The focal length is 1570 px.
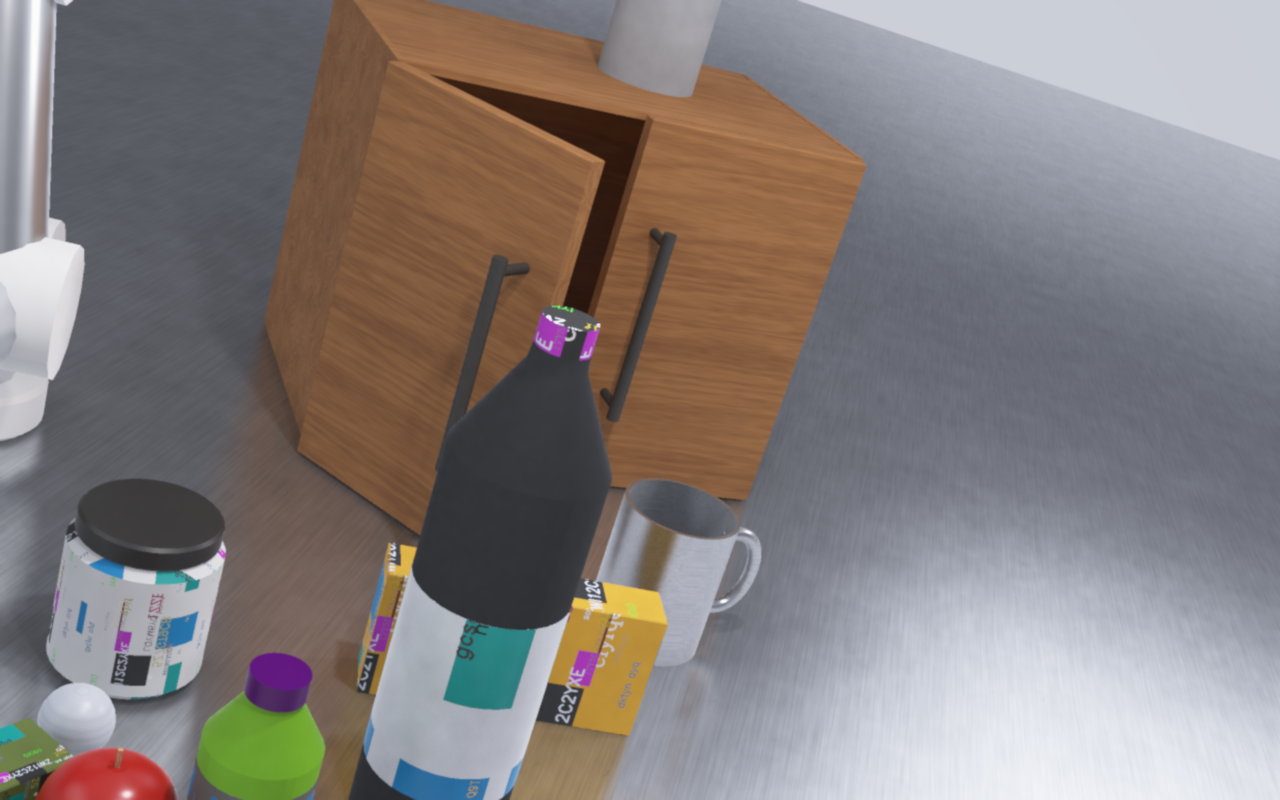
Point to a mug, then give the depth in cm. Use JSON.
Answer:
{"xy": [677, 556], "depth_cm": 107.9}

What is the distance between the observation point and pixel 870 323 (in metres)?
2.037

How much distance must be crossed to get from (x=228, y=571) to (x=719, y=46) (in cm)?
291.2

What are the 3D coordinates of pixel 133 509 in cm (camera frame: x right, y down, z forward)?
(-29.0, 6.3, 90.2)

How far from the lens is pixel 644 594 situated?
1018 mm

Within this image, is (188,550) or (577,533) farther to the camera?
(188,550)

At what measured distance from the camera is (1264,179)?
176.10 inches

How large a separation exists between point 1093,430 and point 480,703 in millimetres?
1260

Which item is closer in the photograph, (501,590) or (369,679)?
(501,590)

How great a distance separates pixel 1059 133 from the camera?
4.112 meters

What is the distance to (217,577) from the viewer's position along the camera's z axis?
0.914m

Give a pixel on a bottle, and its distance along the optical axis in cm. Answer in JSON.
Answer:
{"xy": [262, 738], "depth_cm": 73.9}

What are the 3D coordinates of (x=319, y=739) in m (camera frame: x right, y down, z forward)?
(-0.156, 0.165, 0.766)

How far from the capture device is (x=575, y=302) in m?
1.569

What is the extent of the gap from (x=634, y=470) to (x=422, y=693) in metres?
0.554

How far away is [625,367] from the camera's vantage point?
1.267 metres

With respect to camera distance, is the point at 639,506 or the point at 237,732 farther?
the point at 639,506

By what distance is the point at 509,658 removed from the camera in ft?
2.659

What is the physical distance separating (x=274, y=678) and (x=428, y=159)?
0.486m
